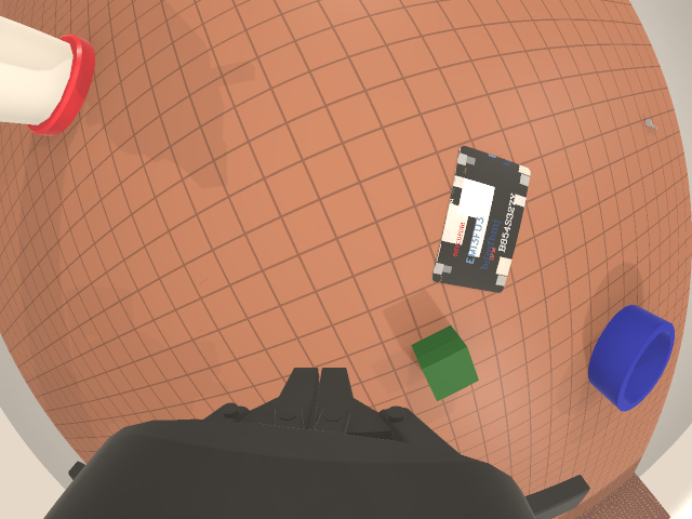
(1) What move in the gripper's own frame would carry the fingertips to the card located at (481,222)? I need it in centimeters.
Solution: 9.2 centimeters right, then 5.2 centimeters up, then 9.0 centimeters forward
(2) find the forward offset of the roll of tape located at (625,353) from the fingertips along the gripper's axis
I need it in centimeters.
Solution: 5.9 centimeters
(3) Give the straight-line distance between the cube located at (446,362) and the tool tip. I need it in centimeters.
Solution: 9.5 centimeters
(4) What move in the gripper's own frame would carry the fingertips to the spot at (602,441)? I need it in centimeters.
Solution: 35.9 centimeters right, then 22.9 centimeters down, then 9.9 centimeters forward
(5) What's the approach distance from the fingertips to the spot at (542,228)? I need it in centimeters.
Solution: 9.2 centimeters
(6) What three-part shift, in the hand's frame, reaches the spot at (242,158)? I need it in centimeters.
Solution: 5.3 centimeters left, then 8.9 centimeters up, then 8.8 centimeters forward
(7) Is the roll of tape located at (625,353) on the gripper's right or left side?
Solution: Right
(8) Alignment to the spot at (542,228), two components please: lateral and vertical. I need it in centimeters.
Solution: 14.3 centimeters right, then 4.9 centimeters up
